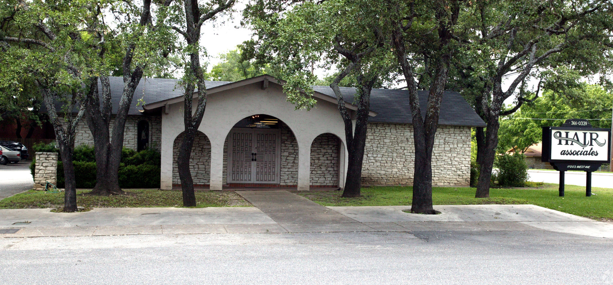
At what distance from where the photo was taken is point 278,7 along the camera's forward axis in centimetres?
1545

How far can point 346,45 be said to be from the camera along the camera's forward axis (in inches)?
620

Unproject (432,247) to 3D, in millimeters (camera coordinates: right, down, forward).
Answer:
(2198, 1839, 7822)

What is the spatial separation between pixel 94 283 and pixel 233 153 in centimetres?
1312

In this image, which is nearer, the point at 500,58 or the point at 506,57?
the point at 500,58

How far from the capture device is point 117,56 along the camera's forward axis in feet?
48.9

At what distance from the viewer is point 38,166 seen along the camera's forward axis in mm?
15070

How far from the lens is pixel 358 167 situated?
15.0 metres

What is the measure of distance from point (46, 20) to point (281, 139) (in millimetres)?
9562

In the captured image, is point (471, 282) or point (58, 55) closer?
point (471, 282)

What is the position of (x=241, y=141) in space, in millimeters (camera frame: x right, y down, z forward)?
(-2675, -24, 18392)

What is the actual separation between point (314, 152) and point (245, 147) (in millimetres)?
2918

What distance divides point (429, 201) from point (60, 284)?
29.5ft

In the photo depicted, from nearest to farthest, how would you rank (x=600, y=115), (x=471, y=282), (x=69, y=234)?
(x=471, y=282) → (x=69, y=234) → (x=600, y=115)

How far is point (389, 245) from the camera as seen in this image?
26.2ft

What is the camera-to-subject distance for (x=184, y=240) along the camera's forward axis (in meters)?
8.05

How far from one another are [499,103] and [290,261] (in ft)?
36.3

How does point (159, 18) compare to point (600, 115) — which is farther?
point (600, 115)

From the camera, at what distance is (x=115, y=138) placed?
1367 cm

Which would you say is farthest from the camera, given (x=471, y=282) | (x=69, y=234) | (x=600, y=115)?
(x=600, y=115)

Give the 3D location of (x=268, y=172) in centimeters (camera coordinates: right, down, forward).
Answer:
(-159, 127, 1861)

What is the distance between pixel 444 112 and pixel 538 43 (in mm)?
6516

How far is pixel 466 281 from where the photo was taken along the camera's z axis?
568 centimetres
